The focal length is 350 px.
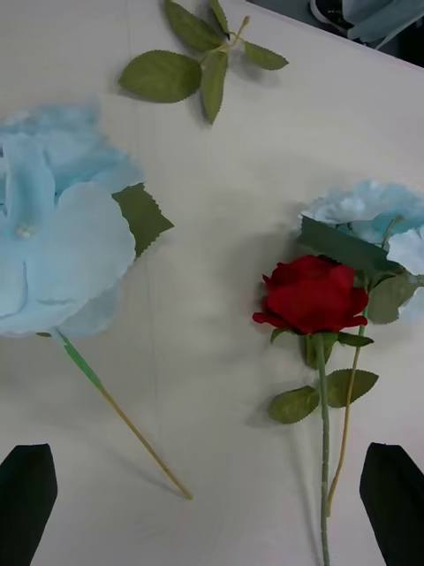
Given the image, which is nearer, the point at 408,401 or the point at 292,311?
the point at 292,311

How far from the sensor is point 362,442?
0.352 m

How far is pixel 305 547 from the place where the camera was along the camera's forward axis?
311mm

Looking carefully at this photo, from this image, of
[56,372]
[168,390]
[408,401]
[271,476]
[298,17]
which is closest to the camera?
[56,372]

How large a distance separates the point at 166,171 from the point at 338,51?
0.874 feet

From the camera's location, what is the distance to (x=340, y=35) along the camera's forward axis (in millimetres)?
1450

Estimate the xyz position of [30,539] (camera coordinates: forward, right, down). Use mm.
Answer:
(85, -45, 64)

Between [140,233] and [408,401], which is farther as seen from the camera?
[408,401]

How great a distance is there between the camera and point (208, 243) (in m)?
0.290

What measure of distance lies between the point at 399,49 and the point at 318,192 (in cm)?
189.4

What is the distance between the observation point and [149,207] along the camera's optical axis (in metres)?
0.244

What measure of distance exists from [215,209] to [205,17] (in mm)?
174

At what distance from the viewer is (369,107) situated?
398 millimetres

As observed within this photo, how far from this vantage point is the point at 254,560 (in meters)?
0.287

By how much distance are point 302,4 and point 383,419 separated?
165.2cm

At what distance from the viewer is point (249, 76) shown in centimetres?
32.3

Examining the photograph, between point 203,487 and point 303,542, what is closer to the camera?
point 203,487

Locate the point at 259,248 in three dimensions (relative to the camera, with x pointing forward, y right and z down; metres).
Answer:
(0.312, 0.044, -0.032)

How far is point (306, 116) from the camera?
351 mm

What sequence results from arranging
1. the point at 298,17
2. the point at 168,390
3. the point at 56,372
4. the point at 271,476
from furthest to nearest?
the point at 298,17, the point at 271,476, the point at 168,390, the point at 56,372

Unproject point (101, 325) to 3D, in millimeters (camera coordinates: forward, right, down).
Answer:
(122, -39, 15)

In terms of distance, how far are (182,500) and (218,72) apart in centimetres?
35.0

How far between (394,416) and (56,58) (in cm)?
45.8
